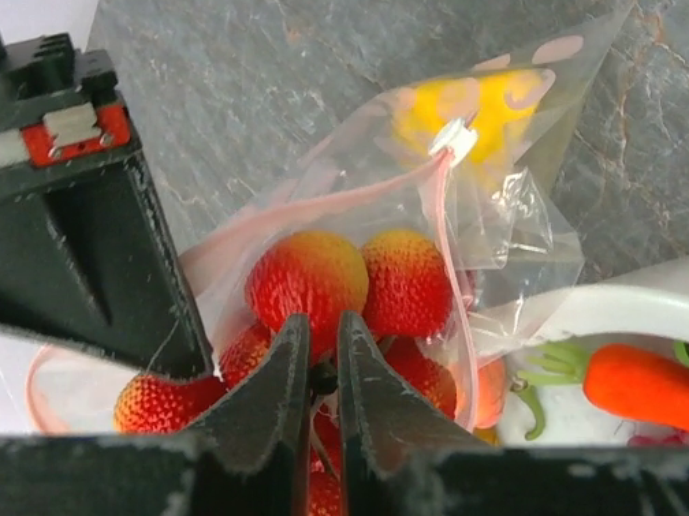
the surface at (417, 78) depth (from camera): 41.5 centimeters.
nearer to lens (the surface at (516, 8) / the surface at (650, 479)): The surface at (650, 479).
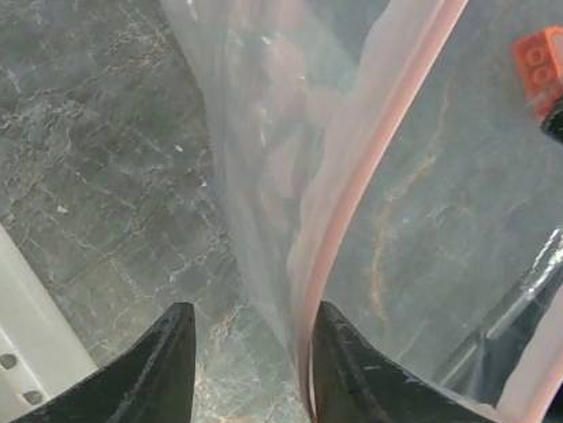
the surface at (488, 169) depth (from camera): 44.4 centimeters.
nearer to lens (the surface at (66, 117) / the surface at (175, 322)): The surface at (175, 322).
